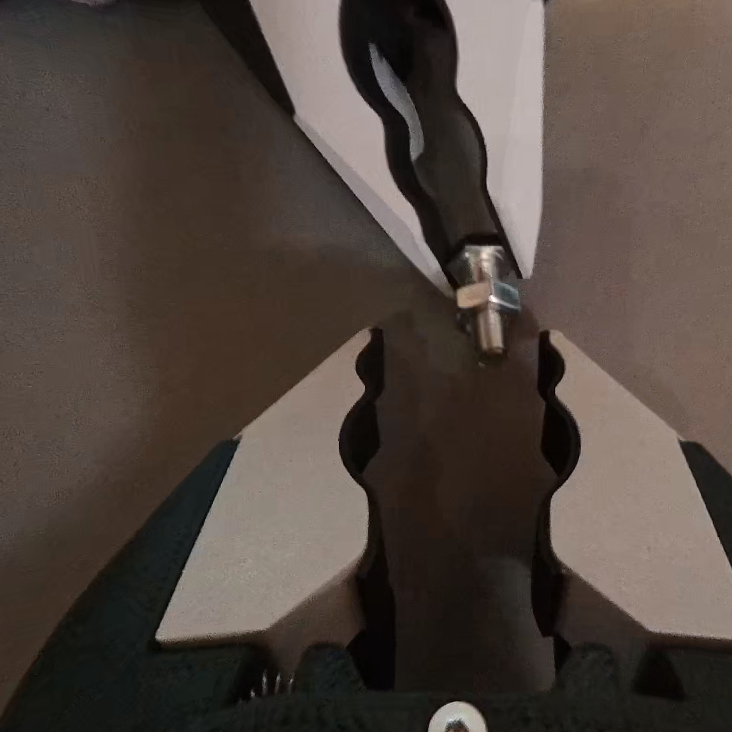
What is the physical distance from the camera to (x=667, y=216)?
0.16 m

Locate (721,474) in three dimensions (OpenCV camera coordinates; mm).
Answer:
(60, 18, 75)

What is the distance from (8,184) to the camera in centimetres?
21.7

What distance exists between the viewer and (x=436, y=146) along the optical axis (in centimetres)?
18.6

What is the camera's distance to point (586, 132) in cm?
17.5

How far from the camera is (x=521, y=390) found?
5.88 inches

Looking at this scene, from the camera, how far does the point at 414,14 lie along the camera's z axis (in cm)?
20.1

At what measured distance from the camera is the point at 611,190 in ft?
0.54

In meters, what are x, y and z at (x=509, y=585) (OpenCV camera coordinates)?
(0.041, 0.059, 0.132)

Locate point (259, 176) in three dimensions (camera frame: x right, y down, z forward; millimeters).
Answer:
(-33, -68, 197)

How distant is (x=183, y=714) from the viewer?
59 millimetres

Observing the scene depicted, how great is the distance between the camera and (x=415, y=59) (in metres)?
0.20
